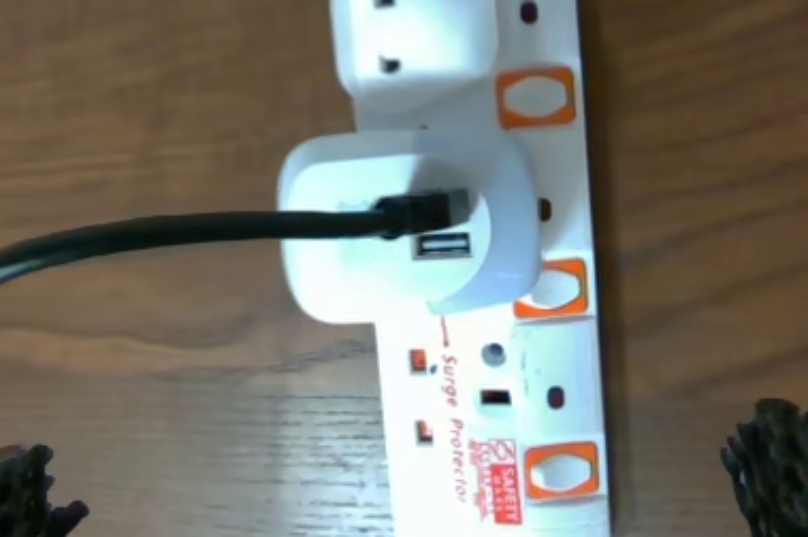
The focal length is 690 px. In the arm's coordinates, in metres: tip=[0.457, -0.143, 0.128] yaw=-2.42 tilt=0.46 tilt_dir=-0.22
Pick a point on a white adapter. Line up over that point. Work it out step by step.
White adapter: at (357, 280)
Going straight down, the gripper lands at: (474, 327)
Gap right in the picture ~ -0.026 m
Gap up in the picture ~ 0.017 m
Picture right, in the arm's axes = (cos(yaw), sin(yaw)) = (cos(-2.42), sin(-2.42)) = (-0.751, -0.661)
Picture up, in the arm's axes = (-sin(yaw), cos(yaw)) = (0.661, -0.751)
Move = gap right * picture right + gap up * picture up = -0.026 * (-0.751, -0.661) + 0.017 * (0.661, -0.751) = (0.031, 0.004) m
Target = tip + move = (0.457, -0.143) + (0.031, 0.004) = (0.488, -0.139) m
Distance to move = sqrt(0.031**2 + 0.004**2) = 0.031 m
Lined up before the move (within 0.02 m)? 0.031 >= 0.02, so no
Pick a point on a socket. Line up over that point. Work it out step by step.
Socket: at (491, 275)
Going straight down, the gripper lands at: (474, 327)
Gap right in the picture ~ 0.008 m
Gap up in the picture ~ 0.020 m
Picture right, in the arm's axes = (cos(yaw), sin(yaw)) = (cos(-2.42), sin(-2.42)) = (-0.751, -0.661)
Picture up, in the arm's axes = (-sin(yaw), cos(yaw)) = (0.661, -0.751)
Move = gap right * picture right + gap up * picture up = 0.008 * (-0.751, -0.661) + 0.020 * (0.661, -0.751) = (0.007, -0.020) m
Target = tip + move = (0.457, -0.143) + (0.007, -0.020) = (0.464, -0.163) m
Distance to move = sqrt(0.007**2 + (-0.020)**2) = 0.021 m
Lined up before the move (within 0.02 m)? 0.021 >= 0.02, so no
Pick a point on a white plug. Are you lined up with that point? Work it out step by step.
White plug: at (416, 7)
Going straight down, the gripper lands at: (474, 327)
Gap right in the picture ~ -0.016 m
Gap up in the picture ~ 0.090 m
Picture right, in the arm's axes = (cos(yaw), sin(yaw)) = (cos(-2.42), sin(-2.42)) = (-0.751, -0.661)
Picture up, in the arm's axes = (-sin(yaw), cos(yaw)) = (0.661, -0.751)
Move = gap right * picture right + gap up * picture up = -0.016 * (-0.751, -0.661) + 0.090 * (0.661, -0.751) = (0.072, -0.057) m
Target = tip + move = (0.457, -0.143) + (0.072, -0.057) = (0.529, -0.200) m
Distance to move = sqrt(0.072**2 + (-0.057)**2) = 0.092 m
Lined up (within 0.02 m)? 0.092 >= 0.02, so no
